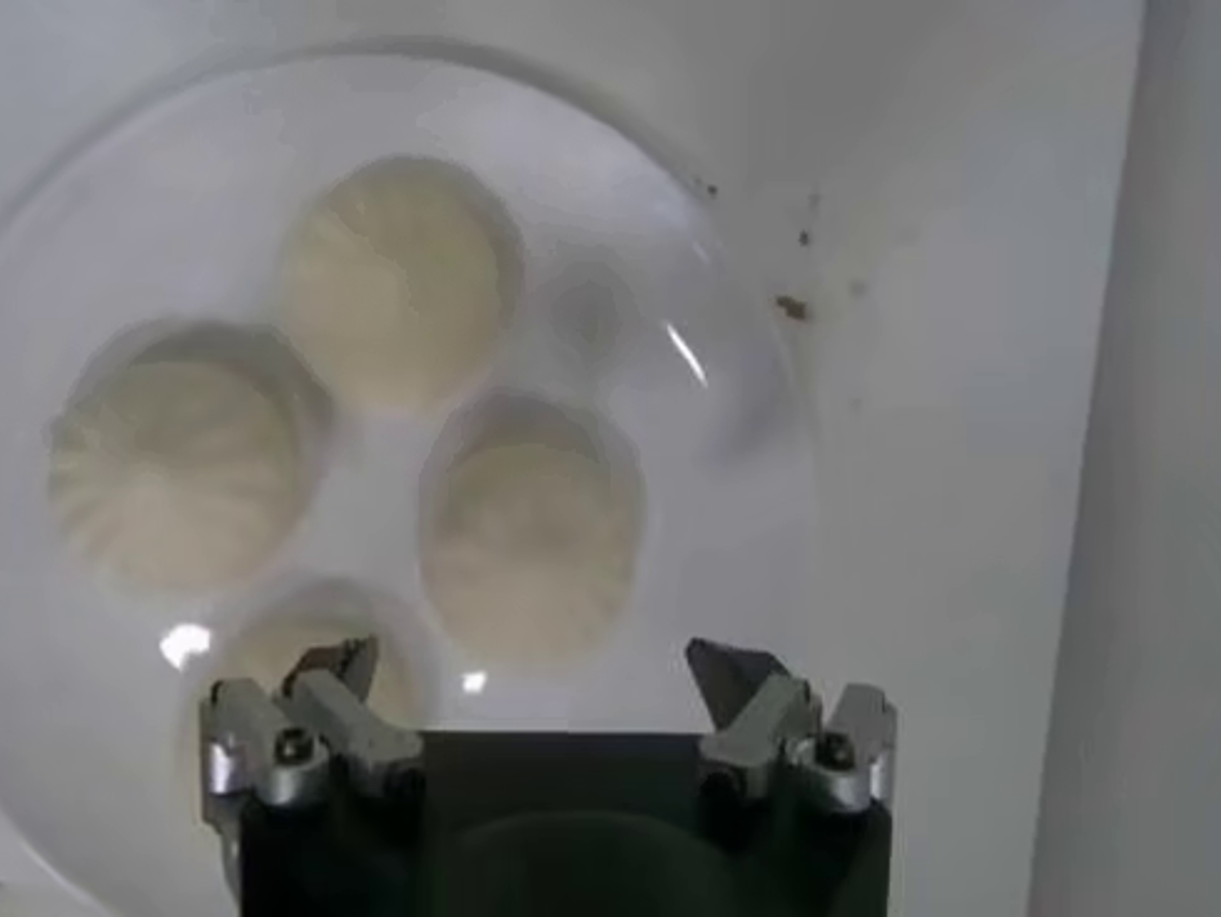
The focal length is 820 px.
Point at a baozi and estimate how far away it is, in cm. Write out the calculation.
Pixel: (399, 242)
Edges: (316, 370), (490, 195)
Apparent size = √((490 − 316)² + (370 − 195)²) = 247 px
Actual size ≈ 9.0 cm
Depth = focal length × actual size / apparent size = 820 × 9.0 / 247 = 29.9 cm
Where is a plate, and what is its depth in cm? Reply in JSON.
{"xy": [16, 300], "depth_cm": 26.6}
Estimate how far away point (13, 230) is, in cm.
26.3
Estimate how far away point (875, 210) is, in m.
0.339
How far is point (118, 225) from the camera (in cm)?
27.3
